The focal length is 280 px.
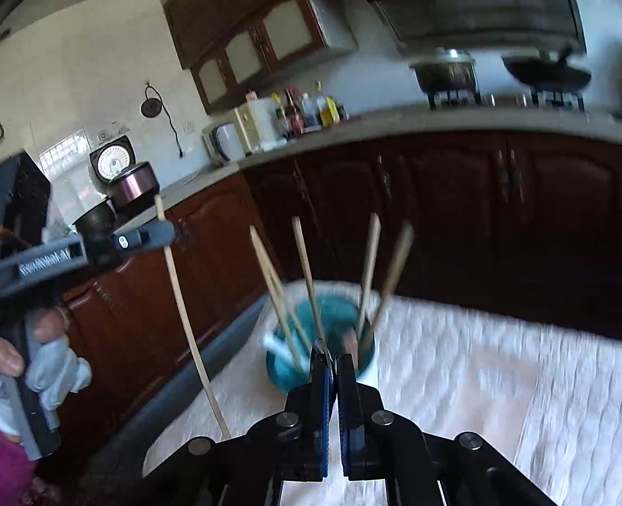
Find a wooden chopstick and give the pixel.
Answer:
[188, 328]

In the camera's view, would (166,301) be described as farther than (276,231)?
No

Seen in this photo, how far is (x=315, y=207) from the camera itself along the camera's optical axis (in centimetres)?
120.0

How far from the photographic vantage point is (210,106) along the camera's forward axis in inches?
65.73

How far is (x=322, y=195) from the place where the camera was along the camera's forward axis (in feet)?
3.752

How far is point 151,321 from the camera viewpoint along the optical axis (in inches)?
42.85

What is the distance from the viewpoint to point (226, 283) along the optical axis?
4.514 feet

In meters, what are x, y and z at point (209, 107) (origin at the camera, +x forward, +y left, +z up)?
(1.674, 0.701, 1.024)

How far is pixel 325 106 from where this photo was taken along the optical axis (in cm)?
125.6

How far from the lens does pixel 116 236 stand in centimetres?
15.0

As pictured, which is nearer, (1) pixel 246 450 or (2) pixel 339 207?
(1) pixel 246 450

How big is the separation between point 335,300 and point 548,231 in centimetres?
74.8

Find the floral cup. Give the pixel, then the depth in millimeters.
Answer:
[284,370], 291 millimeters

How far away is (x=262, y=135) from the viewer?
4.703ft

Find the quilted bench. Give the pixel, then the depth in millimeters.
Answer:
(551, 406), 190 millimeters

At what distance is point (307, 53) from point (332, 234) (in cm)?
89.3

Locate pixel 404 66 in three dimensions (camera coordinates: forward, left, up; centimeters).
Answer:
(110.2, -43.2, 93.6)

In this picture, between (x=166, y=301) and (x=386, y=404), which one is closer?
(x=386, y=404)

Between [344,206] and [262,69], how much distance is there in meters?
0.930

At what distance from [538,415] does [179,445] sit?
0.499 m
